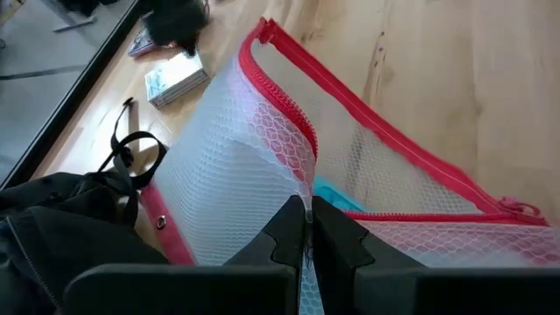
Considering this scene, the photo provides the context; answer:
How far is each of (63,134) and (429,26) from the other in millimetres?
556

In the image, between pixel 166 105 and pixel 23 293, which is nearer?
pixel 23 293

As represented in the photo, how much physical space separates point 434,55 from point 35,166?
1.881ft

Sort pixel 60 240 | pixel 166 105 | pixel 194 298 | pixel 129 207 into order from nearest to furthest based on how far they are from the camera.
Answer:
pixel 194 298, pixel 60 240, pixel 129 207, pixel 166 105

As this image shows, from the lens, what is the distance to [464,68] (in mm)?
265

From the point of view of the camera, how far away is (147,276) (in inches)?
1.33

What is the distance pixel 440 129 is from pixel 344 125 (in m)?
0.085

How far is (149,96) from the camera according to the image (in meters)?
0.401

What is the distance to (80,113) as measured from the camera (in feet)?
1.572

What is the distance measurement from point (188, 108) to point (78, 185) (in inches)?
6.34

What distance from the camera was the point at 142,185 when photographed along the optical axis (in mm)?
325

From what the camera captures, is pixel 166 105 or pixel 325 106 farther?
pixel 166 105

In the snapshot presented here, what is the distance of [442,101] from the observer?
25.7 centimetres

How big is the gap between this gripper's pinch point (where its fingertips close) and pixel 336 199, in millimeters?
143

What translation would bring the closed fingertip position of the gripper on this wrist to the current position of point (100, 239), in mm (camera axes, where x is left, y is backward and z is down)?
(144, -97, 40)

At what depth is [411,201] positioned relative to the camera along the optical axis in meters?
0.224

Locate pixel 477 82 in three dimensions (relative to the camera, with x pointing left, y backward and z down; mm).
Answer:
(-177, -254, -69)

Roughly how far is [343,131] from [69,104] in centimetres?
48.0

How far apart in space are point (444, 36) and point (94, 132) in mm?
489

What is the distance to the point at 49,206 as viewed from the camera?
0.225 metres

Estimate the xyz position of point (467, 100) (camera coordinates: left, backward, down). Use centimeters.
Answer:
(-16.5, -24.9, -5.3)

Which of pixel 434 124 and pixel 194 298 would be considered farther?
pixel 434 124

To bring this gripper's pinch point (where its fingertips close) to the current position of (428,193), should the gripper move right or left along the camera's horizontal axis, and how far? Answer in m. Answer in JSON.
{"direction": "right", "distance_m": 0.106}

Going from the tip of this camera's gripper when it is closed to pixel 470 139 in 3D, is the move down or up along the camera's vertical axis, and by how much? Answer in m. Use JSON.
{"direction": "up", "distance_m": 0.035}

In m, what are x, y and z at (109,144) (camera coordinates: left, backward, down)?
(0.247, -0.403, -0.021)

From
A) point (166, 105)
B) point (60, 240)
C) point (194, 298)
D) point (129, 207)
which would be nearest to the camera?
point (194, 298)

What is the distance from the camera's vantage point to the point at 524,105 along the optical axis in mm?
229
